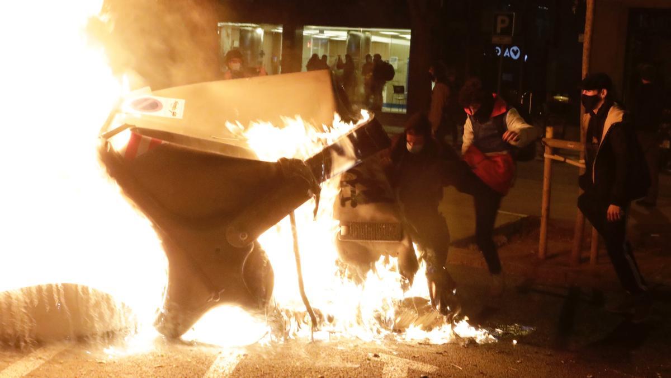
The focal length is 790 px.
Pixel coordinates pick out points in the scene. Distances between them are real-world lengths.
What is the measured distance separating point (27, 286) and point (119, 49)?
170 centimetres

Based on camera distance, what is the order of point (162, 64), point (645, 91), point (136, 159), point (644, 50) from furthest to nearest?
point (644, 50), point (645, 91), point (162, 64), point (136, 159)

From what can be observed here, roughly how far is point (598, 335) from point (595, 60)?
3756 mm

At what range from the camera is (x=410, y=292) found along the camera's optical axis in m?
5.02

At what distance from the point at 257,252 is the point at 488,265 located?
9.39 feet

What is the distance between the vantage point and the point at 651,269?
722 cm

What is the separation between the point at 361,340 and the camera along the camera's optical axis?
4.76 m

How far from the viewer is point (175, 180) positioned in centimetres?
384

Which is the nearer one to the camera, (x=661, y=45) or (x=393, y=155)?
(x=393, y=155)

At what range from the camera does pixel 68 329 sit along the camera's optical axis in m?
4.41

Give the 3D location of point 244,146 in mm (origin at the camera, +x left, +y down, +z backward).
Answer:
(467, -217, -4035)

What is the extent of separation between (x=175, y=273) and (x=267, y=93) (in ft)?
3.45

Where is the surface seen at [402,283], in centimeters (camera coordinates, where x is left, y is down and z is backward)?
(-40, 56, -474)

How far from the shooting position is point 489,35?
25.0m

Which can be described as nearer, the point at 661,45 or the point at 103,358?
the point at 103,358

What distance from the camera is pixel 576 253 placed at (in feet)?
24.2

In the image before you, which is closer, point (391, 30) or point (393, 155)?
point (393, 155)

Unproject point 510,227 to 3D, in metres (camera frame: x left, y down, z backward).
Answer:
(-1.92, 0.42, -8.63)

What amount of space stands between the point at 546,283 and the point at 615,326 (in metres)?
1.21

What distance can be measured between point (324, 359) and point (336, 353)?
0.12 meters

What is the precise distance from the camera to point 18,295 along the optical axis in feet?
13.8

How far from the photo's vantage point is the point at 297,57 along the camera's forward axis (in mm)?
28781

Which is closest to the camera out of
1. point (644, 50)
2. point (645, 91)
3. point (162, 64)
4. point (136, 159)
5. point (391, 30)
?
point (136, 159)
